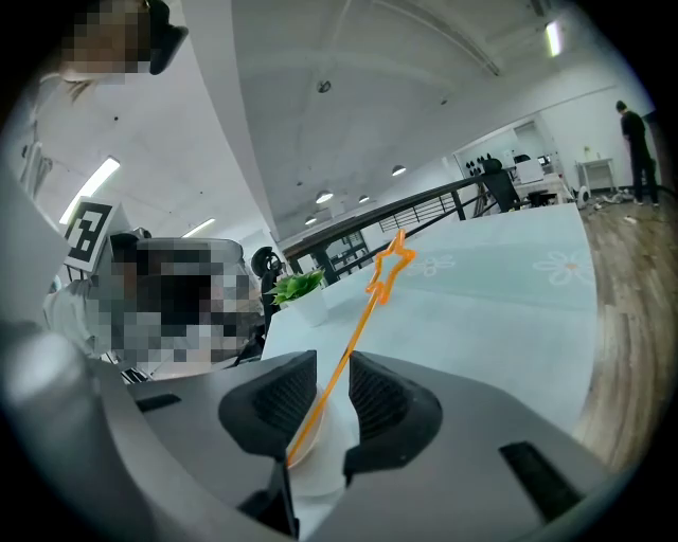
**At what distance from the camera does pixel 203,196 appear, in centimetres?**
Close to 300.1 centimetres.

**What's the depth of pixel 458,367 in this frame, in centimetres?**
It's 14.7 centimetres away.

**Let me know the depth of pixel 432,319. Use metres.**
Somewhere near 0.252 metres.

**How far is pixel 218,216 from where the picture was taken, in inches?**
Somewhere near 149.7 inches.

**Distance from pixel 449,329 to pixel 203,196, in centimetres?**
Somewhere around 482.3 centimetres.

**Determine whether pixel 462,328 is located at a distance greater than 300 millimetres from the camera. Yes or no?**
no

